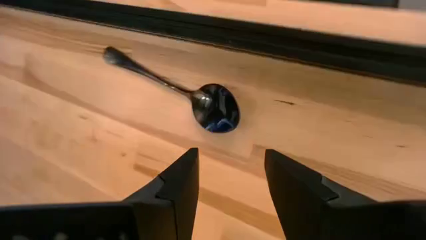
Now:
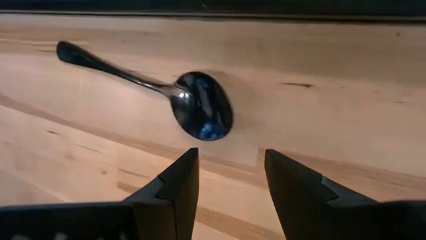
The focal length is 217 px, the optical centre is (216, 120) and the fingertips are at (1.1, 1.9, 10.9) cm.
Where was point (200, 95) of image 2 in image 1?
[219, 100]
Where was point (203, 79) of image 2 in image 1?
[221, 89]
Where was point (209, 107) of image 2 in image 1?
[225, 109]
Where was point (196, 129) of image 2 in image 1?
[210, 124]
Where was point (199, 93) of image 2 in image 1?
[219, 98]
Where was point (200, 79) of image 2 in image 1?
[221, 89]
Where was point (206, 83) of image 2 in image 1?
[225, 91]
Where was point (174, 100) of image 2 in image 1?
[195, 102]
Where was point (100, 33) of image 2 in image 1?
[144, 46]
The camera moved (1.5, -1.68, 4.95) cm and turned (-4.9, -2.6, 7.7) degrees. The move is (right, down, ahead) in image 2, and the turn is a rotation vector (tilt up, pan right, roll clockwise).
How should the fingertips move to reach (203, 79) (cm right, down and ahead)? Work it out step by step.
In image 1: (221, 89)
Lens distortion: small
Corrected for the turn = (221, 89) rotated by (4.9, 2.6, -7.7) degrees = (225, 69)
Disparity in x = 225 − 203 = 22 px
Pixels from centre = 225 − 216 = 9 px
Depth = (focal length × move right − pixels from centre × move ahead) / disparity = (217 × 1.5 − 9 × 4.95) / 22 = (325.5 − 44.55) / 22 = 280.95 / 22 = 12.8 cm
Right of the camera = (x − centre x) × depth / focal length = (203 − 216) × 12.8 / 217 = -0.8 cm
Down from the camera = (y − centre y) × depth / focal length = (79 − 120) × 12.8 / 217 = -2.4 cm
Offset = (right, down, depth) − fingertips = (-0.8, -2.4, 12.8) − (1.1, 1.9, 10.9) = (-1.9, -4.3, 1.9) cm
Would closing now pinch that exact spot? no
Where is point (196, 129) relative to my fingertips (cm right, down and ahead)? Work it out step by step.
In image 1: (210, 124)
Lens distortion: small
Corrected for the turn = (210, 124) rotated by (4.9, 2.6, -7.7) degrees = (219, 106)
Disparity in x = 219 − 196 = 23 px
Pixels from centre = 219 − 216 = 3 px
Depth = (focal length × move right − pixels from centre × move ahead) / disparity = (217 × 1.5 − 3 × 4.95) / 23 = (325.5 − 14.85) / 23 = 310.65 / 23 = 13.5 cm
Right of the camera = (x − centre x) × depth / focal length = (196 − 216) × 13.5 / 217 = -1.2 cm
Down from the camera = (y − centre y) × depth / focal length = (129 − 120) × 13.5 / 217 = 0.6 cm
Offset = (right, down, depth) − fingertips = (-1.2, 0.6, 13.5) − (1.1, 1.9, 10.9) = (-2.3, -1.3, 2.6) cm
Would closing now pinch that exact spot? no
